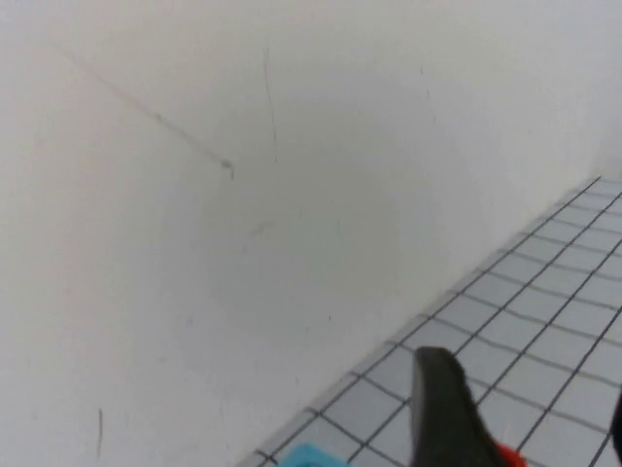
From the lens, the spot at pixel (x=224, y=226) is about 37 cm away.
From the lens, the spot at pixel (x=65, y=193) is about 29 cm away.
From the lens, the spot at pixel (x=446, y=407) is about 9 cm away.
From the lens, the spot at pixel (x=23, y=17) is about 26 cm away.
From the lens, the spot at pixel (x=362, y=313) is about 49 cm away.
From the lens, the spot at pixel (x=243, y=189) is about 37 cm away.
